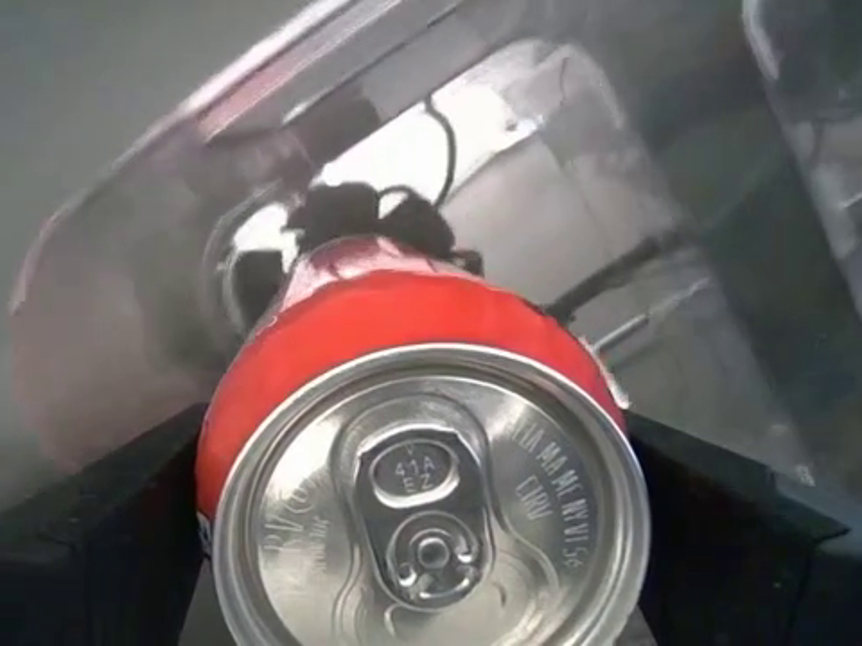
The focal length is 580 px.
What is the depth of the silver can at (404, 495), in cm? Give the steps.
Real size ≈ 5.0 cm
Endpoints: (223, 495), (645, 495)
Size in the image = 645 − 223 = 422 px
Depth = focal length × real size / size in the image = 580 × 5.0 / 422 = 6.9 cm
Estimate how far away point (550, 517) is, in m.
0.071
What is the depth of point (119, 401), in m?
0.202
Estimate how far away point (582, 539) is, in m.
0.070
